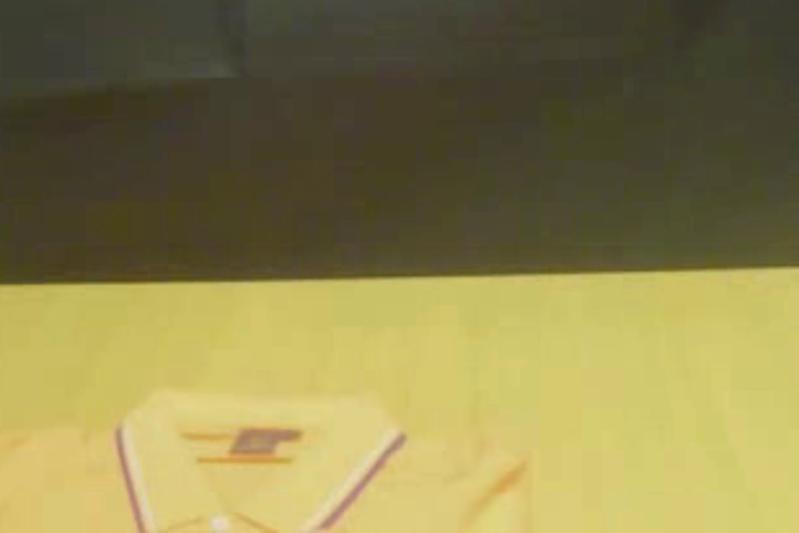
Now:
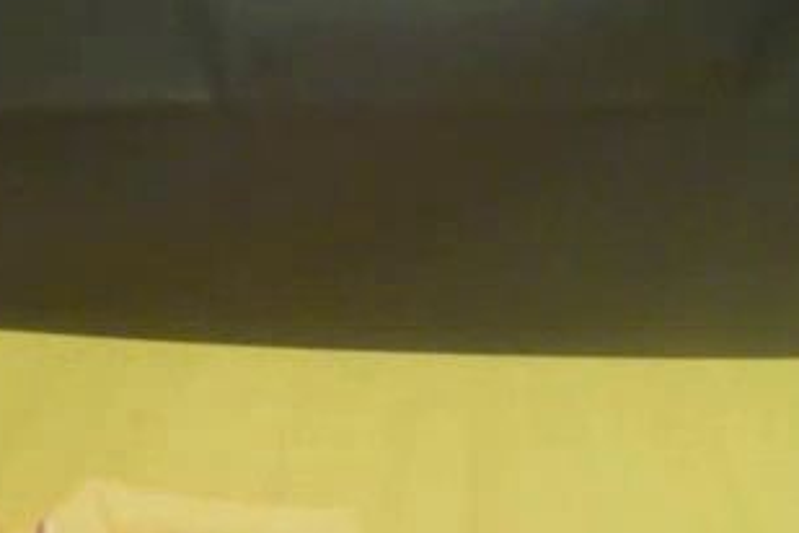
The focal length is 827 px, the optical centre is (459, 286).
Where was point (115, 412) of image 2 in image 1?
[170, 341]
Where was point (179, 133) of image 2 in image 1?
[210, 104]
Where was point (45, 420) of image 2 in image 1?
[110, 351]
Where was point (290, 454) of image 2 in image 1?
[322, 362]
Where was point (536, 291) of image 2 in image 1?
[521, 222]
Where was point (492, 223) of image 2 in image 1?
[479, 166]
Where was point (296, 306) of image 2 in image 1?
[317, 247]
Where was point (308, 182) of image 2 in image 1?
[323, 140]
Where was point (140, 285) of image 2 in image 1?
[182, 237]
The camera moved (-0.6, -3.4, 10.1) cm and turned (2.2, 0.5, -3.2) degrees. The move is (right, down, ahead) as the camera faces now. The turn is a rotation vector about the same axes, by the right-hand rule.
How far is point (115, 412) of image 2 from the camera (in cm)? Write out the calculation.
Match in image 1: (170, 341)
Lens distortion: too large to triangulate
Depth ≈ 48.3 cm
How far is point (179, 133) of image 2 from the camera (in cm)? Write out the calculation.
Match in image 1: (210, 104)
Lens distortion: too large to triangulate
Depth ≈ 51.9 cm
